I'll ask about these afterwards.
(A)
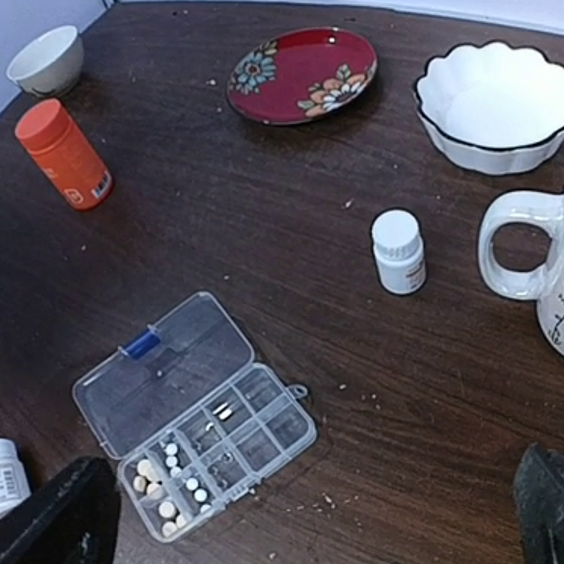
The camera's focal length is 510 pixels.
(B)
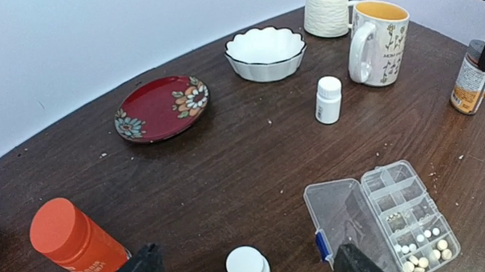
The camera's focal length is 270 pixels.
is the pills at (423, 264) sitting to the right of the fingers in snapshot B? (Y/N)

Y

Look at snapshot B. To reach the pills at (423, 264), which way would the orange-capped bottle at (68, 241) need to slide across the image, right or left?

right

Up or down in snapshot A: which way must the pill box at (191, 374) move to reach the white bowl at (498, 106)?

up

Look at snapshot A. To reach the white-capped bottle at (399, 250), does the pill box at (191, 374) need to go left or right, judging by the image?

right

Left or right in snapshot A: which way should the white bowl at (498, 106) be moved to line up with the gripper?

left

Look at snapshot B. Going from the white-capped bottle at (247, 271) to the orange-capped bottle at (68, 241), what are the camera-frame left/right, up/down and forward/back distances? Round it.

13 centimetres to the left, 2 centimetres up, 2 centimetres back

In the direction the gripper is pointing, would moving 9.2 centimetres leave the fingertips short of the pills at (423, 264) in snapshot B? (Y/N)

N

